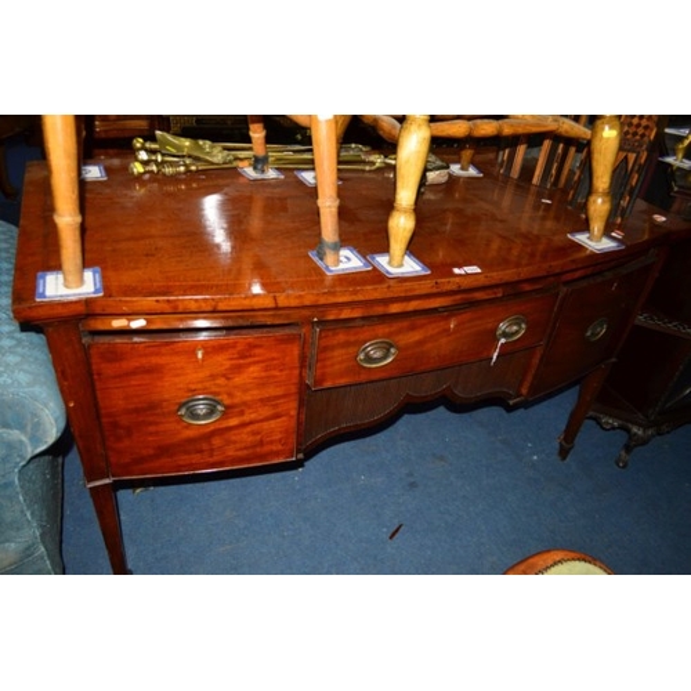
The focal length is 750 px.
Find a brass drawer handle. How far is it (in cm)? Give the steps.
Location: (201, 409)
Edges: (177, 412), (224, 408)
Size in pixels = sqrt((224 - 177)**2 + (412 - 408)**2) = 47 px
Physical size ~ 8.9 cm
Distance = focal length * physical size / size in pixels = 750 * 8.9 / 47 = 142.0 cm
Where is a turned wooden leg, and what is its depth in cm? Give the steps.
Location: (65, 192)
Edges: (58, 115), (73, 286)
Size in pixels = sqrt((73 - 58)**2 + (286 - 115)**2) = 172 px
Physical size ~ 27.3 cm
Distance = focal length * physical size / size in pixels = 750 * 27.3 / 172 = 119.0 cm
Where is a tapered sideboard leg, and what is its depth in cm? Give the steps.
Location: (582, 408)
Edges: (560, 458), (607, 362)
Size in pixels = sqrt((607 - 560)**2 + (458 - 362)**2) = 107 px
Physical size ~ 33.0 cm
Distance = focal length * physical size / size in pixels = 750 * 33.0 / 107 = 231.3 cm
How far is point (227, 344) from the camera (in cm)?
134.5
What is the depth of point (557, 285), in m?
1.622
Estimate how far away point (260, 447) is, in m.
1.522
